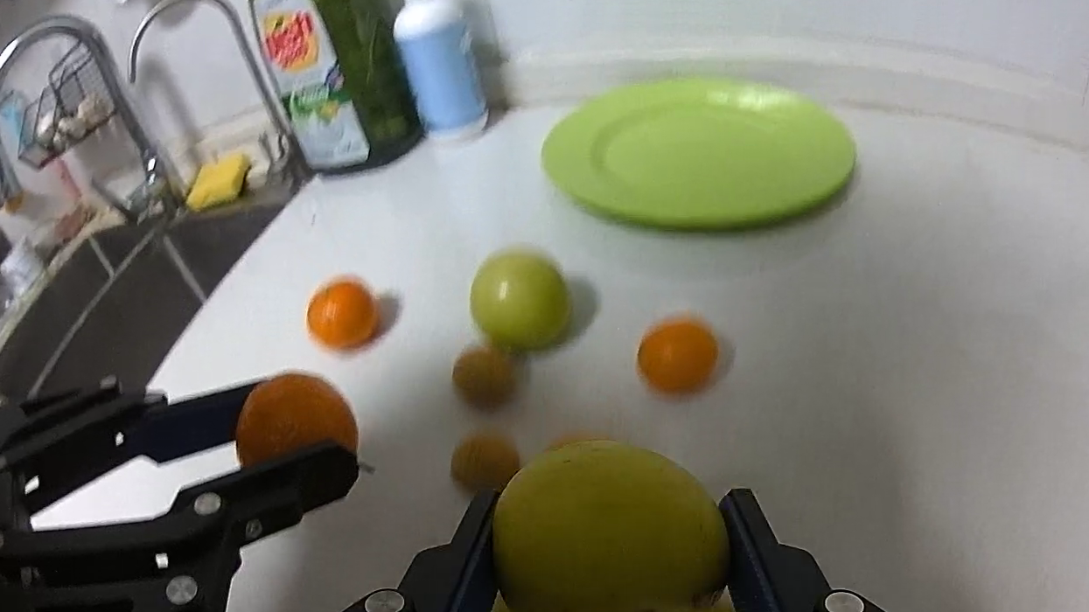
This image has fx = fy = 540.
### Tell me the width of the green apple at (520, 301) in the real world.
~4.6 cm

